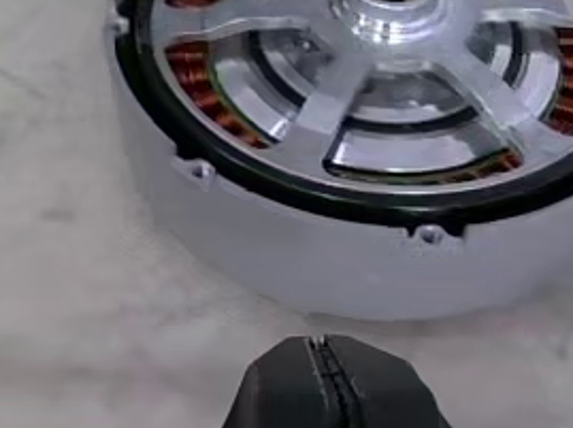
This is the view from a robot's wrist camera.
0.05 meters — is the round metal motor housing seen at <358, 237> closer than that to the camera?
no
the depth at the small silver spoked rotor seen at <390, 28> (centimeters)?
Somewhere near 14.4 centimeters.
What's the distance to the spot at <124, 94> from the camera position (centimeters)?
Approximately 13.8 centimeters.
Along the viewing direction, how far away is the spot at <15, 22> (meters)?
About 0.185 meters from the camera.
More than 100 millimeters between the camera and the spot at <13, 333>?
yes
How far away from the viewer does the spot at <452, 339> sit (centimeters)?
It's roughly 14.9 centimeters from the lens.
